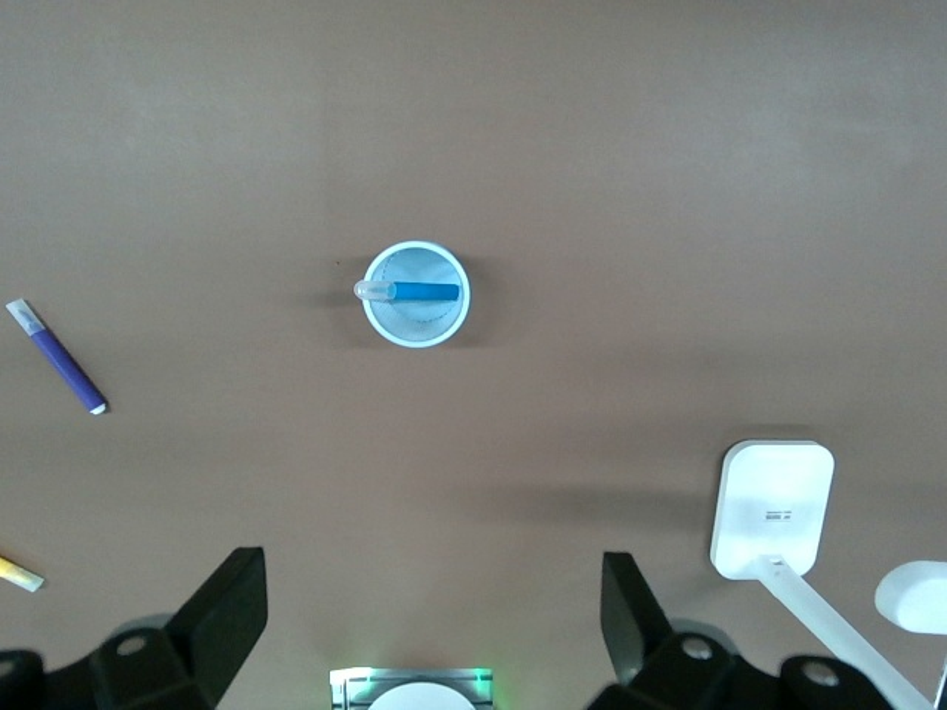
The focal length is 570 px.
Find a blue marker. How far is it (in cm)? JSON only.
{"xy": [21, 311], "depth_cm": 56.0}
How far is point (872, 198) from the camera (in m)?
0.570
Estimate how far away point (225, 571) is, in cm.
13.4
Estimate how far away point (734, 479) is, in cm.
62.6
